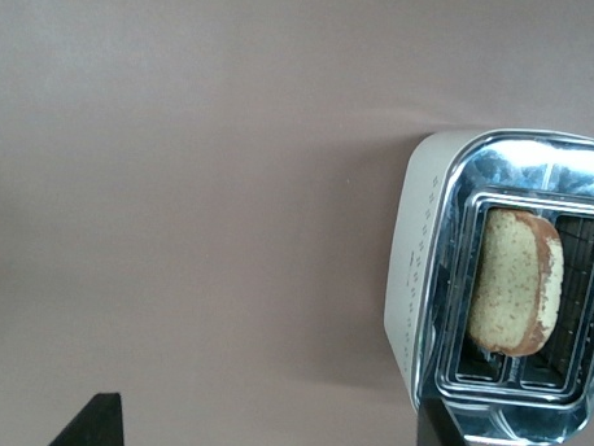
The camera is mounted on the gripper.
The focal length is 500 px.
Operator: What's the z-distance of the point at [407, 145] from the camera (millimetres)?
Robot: Approximately 534 millimetres.
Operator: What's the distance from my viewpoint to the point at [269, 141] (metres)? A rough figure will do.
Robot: Its depth is about 0.54 metres.
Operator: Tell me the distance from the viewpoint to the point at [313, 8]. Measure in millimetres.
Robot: About 511 millimetres.
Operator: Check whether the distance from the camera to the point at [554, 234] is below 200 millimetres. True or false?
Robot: false
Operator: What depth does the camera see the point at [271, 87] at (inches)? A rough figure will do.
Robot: Looks like 21 inches.
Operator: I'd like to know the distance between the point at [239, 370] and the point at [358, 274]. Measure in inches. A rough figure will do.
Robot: approx 7 inches
